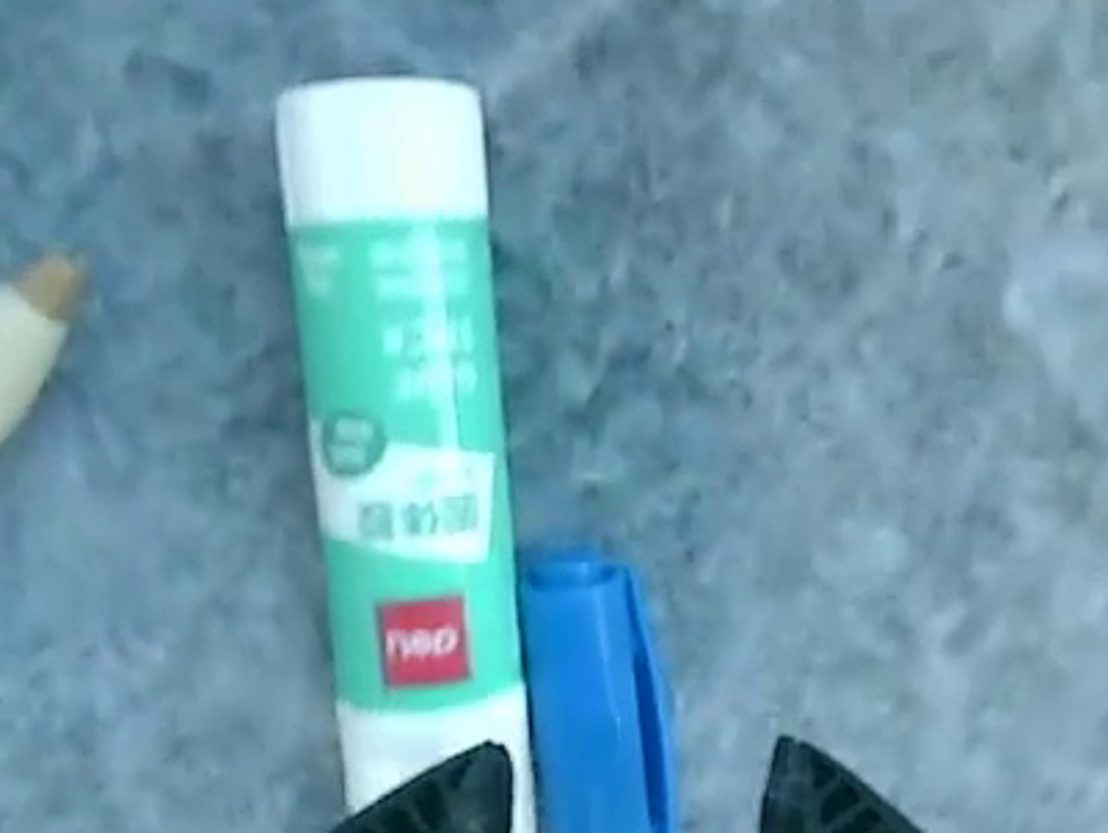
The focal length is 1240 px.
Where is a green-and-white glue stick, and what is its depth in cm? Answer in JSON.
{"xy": [376, 153], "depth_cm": 11.3}
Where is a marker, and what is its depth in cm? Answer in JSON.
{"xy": [596, 699], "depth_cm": 12.9}
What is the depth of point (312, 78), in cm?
12.7
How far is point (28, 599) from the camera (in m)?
0.14
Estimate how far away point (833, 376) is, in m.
0.13
